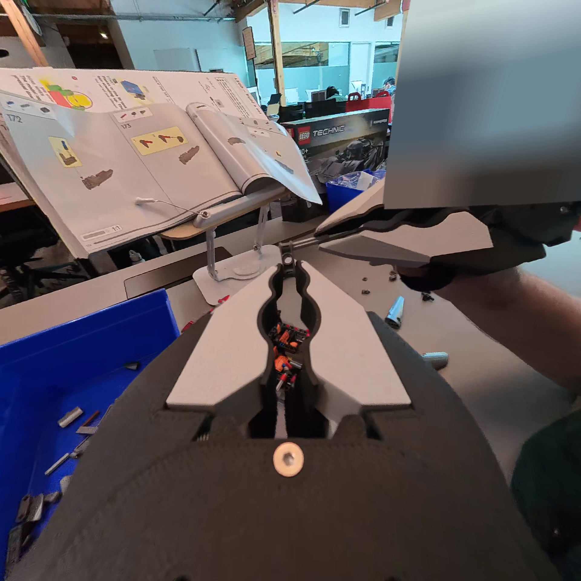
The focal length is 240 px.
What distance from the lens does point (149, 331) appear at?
1.239ft

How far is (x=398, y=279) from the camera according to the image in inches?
19.67

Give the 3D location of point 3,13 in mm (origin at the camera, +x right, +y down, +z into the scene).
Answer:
(-5001, -4832, 4247)

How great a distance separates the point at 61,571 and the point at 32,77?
1.832ft

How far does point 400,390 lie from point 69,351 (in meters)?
0.43

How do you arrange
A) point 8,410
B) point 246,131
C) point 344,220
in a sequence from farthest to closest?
point 246,131 → point 8,410 → point 344,220

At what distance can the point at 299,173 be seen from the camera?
553mm

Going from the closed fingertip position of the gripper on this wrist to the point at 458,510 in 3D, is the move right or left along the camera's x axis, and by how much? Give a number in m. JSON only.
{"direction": "right", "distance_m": 0.029}

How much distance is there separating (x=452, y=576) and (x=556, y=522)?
0.26m

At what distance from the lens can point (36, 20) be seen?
4.91 m

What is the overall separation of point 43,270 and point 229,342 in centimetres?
267.8

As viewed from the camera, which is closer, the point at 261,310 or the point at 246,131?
the point at 261,310

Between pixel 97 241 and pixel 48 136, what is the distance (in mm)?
142

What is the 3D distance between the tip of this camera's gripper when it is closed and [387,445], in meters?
0.11

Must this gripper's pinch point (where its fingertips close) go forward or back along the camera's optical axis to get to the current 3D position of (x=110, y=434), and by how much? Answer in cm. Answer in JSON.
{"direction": "back", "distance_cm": 9.5}

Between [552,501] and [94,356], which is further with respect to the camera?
[94,356]

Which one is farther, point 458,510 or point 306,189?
point 306,189

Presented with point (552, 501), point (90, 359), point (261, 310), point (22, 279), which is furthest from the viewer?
point (22, 279)

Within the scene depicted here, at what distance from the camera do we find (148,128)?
38.6cm

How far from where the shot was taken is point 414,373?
7.1cm

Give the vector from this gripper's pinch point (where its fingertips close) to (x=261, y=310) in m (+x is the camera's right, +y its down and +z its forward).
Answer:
(-0.012, 0.023, -0.056)

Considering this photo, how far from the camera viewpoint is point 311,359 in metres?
0.07

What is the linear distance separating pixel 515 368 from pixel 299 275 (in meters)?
0.38

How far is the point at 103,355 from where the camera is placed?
14.12 inches

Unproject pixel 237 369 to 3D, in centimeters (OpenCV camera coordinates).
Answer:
(-1.6, 2.3, 7.2)

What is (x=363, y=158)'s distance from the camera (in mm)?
801

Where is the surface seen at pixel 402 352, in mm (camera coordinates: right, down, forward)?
(36, 20, 78)
